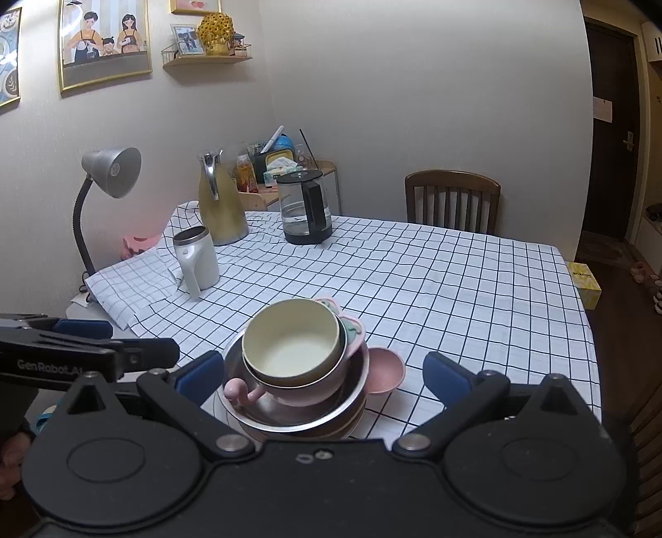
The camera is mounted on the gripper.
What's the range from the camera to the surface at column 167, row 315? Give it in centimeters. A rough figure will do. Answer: It's 61 centimeters away.
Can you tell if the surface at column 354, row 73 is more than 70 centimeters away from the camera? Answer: Yes
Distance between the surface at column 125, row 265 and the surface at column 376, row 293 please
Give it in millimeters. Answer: Approximately 695 millimeters.
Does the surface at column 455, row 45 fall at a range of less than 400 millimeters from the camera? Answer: No
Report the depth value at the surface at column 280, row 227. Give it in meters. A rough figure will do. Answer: Approximately 0.93 meters.
